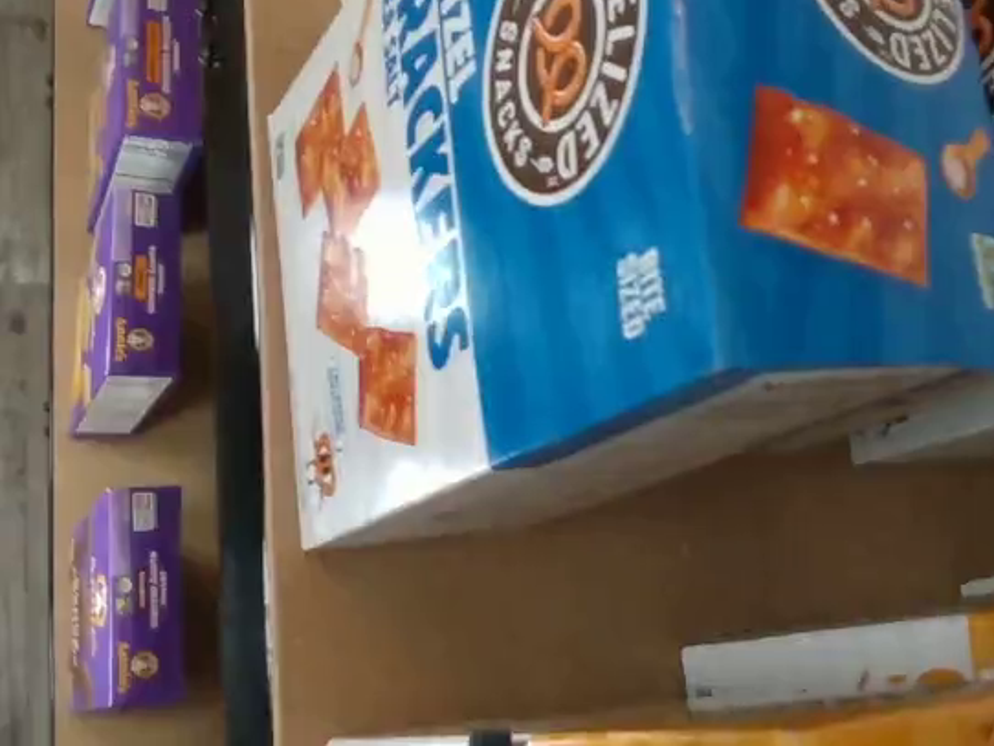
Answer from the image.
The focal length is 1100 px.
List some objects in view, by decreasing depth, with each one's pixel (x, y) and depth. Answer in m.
purple snack box: [129, 308]; 0.770 m
purple snack box: [125, 569]; 0.719 m

